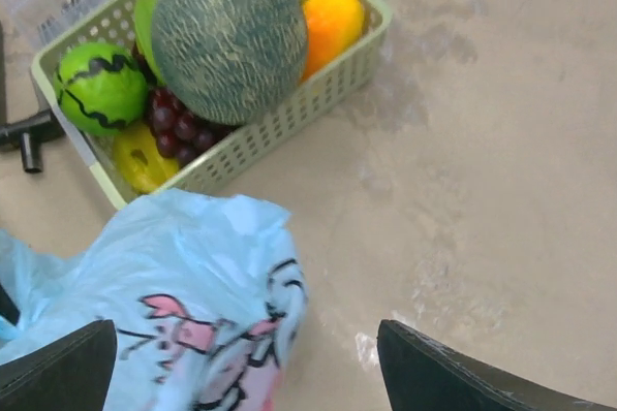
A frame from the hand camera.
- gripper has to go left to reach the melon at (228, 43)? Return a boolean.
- true
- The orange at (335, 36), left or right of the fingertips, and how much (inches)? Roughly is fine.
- right by 3 inches
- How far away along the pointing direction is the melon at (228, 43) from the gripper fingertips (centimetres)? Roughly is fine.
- 22 centimetres
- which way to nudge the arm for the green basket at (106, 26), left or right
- left
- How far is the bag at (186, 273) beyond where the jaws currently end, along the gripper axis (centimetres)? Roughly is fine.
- 10 centimetres
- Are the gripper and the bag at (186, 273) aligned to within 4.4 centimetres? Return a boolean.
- false
